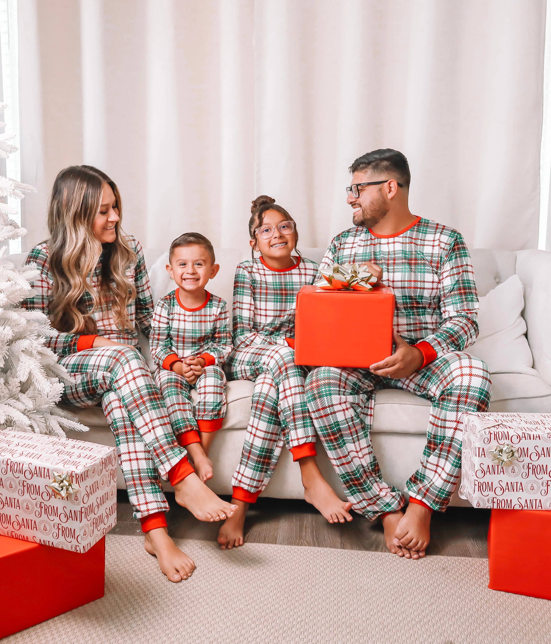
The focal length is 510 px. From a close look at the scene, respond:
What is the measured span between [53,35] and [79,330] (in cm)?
155

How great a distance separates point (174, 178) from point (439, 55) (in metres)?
1.20

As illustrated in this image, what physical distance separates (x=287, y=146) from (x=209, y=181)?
395 millimetres

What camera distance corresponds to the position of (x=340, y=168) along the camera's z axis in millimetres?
2145

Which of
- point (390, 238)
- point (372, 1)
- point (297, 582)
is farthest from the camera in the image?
point (372, 1)

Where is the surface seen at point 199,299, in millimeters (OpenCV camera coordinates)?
(-245, -71, 1643)

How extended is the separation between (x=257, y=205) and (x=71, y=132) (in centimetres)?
110

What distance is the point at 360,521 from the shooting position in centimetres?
141

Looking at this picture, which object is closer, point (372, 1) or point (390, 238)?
point (390, 238)

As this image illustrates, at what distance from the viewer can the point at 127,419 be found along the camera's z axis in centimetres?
130

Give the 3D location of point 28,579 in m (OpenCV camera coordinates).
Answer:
(-0.47, 0.49, 0.98)

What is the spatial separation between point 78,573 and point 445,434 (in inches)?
34.7

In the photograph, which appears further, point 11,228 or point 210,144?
point 210,144

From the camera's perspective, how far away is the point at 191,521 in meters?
1.41

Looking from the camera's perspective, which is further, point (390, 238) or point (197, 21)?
point (197, 21)

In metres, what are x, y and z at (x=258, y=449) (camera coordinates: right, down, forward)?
(-0.04, 0.34, 1.35)

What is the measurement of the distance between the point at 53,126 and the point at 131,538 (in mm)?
1856

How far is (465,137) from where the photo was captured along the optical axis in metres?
2.11

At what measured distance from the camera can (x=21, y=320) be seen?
48.7 inches

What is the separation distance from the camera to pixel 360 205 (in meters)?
1.60

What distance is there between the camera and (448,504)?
4.40 ft

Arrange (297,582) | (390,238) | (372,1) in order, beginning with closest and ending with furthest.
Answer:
(297,582) < (390,238) < (372,1)

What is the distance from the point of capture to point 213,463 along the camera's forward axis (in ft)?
4.66
